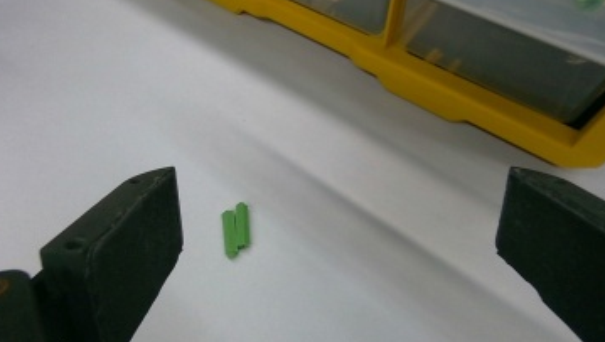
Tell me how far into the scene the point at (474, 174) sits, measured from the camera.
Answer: 21.1 centimeters.
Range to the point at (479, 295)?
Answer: 17.6 centimeters.
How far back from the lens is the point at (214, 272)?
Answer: 18.8 centimeters.
